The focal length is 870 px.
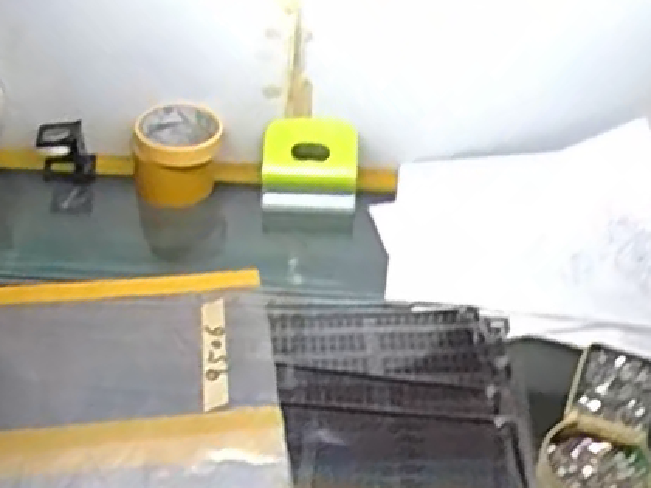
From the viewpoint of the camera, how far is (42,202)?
105.8cm

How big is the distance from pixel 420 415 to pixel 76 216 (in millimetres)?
538

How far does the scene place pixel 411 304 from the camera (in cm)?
80.2

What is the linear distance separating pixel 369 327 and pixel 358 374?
0.051 metres

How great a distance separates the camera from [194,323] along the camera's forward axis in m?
0.787

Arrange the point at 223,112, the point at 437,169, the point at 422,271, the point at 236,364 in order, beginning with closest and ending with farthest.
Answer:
the point at 236,364 < the point at 422,271 < the point at 437,169 < the point at 223,112

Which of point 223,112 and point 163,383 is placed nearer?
point 163,383

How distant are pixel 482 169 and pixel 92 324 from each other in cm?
44.4

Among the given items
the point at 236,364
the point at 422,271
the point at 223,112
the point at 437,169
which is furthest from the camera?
the point at 223,112

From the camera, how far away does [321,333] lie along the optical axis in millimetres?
777

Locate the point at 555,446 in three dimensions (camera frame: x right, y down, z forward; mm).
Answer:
(177, 157, 670)

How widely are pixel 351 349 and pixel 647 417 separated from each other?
24.9cm

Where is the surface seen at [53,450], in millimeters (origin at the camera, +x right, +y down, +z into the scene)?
(-214, 162, 679)

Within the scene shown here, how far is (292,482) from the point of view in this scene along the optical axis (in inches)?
25.65

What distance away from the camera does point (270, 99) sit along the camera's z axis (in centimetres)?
93.8

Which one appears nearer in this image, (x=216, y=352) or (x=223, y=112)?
(x=216, y=352)

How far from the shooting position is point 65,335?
0.794 meters

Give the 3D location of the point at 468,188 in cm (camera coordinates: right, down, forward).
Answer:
(15.4, -6.0, 93.0)

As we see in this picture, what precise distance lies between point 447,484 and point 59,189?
62.3cm

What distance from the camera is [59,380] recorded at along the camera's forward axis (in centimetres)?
76.0

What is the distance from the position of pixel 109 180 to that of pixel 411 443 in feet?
1.600

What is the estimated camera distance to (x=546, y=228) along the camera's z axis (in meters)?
0.889
